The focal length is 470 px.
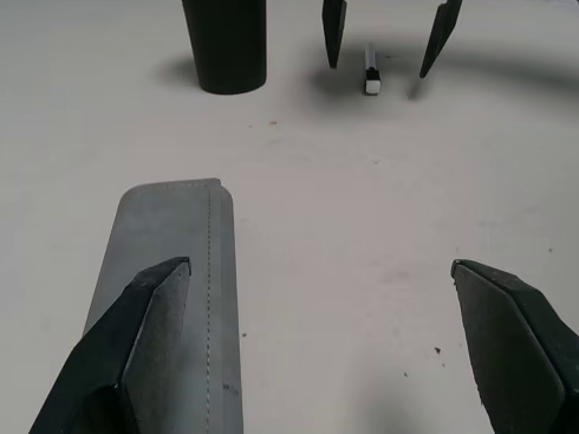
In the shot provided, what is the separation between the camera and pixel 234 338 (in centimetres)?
17.3

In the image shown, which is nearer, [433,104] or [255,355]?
[255,355]

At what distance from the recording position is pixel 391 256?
229 mm

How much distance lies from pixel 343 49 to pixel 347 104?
0.445 ft

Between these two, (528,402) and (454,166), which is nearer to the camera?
(528,402)

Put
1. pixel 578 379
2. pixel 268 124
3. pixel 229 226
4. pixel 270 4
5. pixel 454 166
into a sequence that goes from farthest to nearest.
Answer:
pixel 270 4, pixel 268 124, pixel 454 166, pixel 229 226, pixel 578 379

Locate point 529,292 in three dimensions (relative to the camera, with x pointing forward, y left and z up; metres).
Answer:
(0.097, -0.050, -0.016)

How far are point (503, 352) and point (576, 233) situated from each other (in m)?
0.17

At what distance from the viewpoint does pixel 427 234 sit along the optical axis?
0.24 meters

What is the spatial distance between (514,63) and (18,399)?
449 millimetres

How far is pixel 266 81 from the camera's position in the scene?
416 millimetres

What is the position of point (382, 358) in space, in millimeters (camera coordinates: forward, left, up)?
(182, -36, -55)

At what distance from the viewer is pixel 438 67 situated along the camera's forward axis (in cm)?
42.4

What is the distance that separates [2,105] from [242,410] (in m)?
0.37

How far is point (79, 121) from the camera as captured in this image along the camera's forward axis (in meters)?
0.37

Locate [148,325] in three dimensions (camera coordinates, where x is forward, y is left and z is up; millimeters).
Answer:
(90, 28, -21)

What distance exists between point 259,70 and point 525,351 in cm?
35.2

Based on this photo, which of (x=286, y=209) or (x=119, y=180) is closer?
(x=286, y=209)

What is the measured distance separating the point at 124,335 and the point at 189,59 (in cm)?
43.4

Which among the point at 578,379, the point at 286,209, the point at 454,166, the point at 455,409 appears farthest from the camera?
the point at 454,166

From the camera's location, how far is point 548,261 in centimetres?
22.0

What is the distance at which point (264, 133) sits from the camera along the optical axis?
0.34 meters

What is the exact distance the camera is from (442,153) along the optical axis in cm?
30.5
